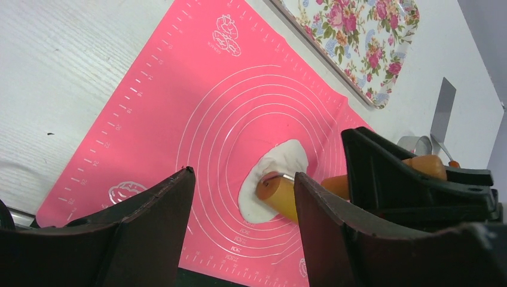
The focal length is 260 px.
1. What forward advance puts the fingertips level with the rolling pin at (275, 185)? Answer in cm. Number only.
8.1
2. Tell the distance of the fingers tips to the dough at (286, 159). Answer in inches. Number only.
8.2
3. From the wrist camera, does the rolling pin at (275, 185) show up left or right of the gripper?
right
